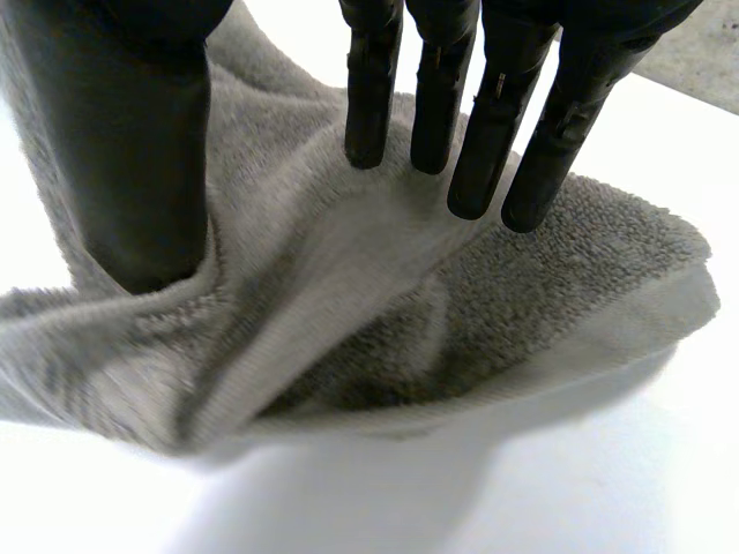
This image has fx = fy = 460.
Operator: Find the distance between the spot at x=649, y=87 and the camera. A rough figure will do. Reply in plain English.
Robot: It's 21 inches away.
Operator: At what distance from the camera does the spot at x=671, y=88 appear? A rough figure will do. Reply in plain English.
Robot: The depth is 22 inches.
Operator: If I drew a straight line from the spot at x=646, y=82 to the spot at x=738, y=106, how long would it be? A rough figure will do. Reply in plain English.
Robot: Best guess: 4 inches.
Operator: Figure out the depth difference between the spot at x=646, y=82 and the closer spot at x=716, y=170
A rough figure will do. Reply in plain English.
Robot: Estimated 5 inches.
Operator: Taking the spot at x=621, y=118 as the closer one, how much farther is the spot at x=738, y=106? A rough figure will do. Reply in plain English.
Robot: The spot at x=738, y=106 is farther by 3 inches.
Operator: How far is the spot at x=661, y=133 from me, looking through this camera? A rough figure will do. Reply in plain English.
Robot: About 18 inches from the camera.
